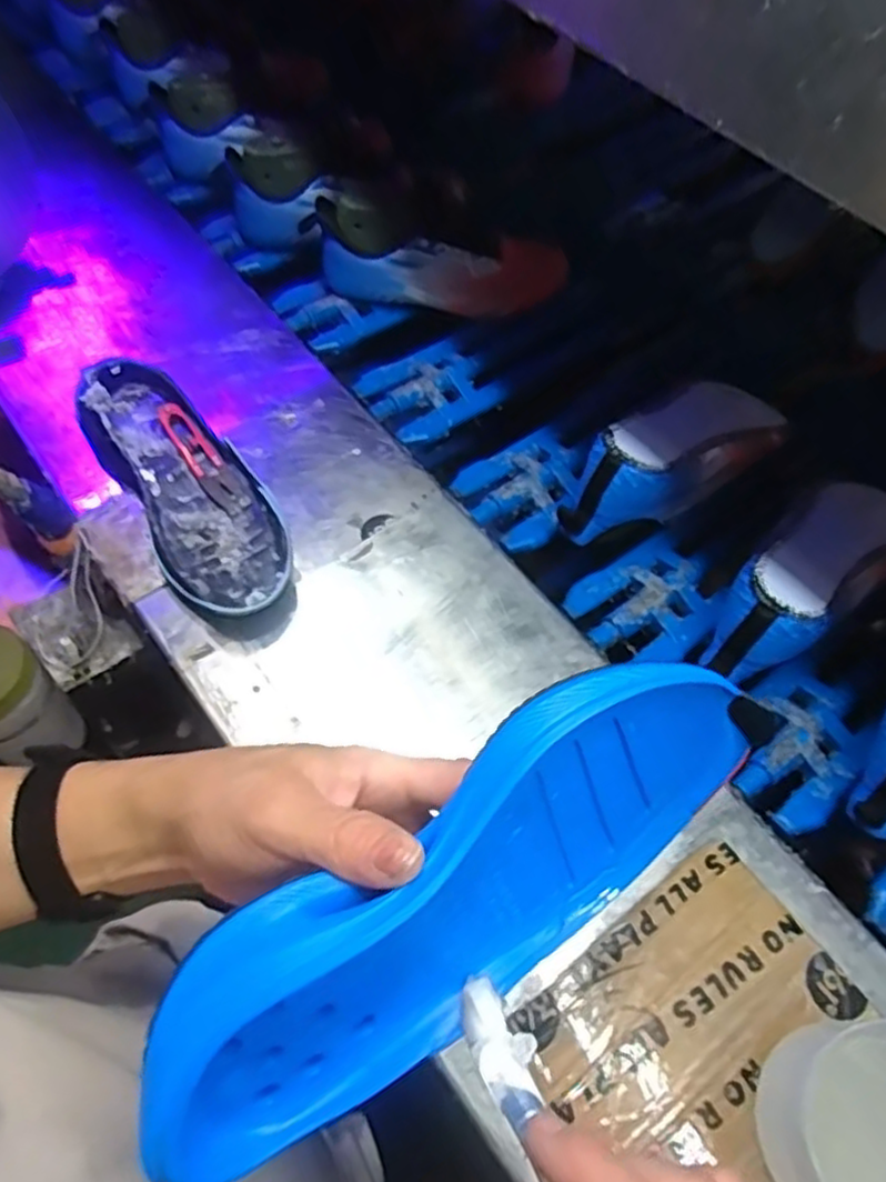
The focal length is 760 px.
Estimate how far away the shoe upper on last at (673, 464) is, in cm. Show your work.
Opposite edges: (561, 526), (783, 416)
True span ≈ 19.9 cm
Span in the image = sqrt((783 - 561)^2 + (526 - 416)^2) = 248 px
Distance = focal length * true span / span in the image = 760 * 19.9 / 248 = 61.0 cm
